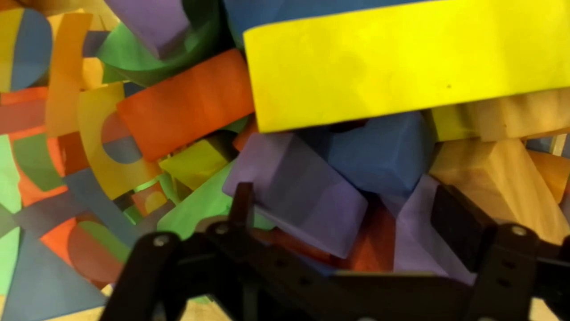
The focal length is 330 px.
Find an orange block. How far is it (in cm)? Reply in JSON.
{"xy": [194, 103], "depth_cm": 18.0}
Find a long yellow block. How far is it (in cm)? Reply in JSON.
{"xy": [365, 63], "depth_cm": 12.2}
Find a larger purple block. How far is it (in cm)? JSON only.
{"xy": [155, 18], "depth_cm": 14.2}
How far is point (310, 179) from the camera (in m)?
0.17
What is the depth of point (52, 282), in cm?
13.2
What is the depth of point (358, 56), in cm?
12.1
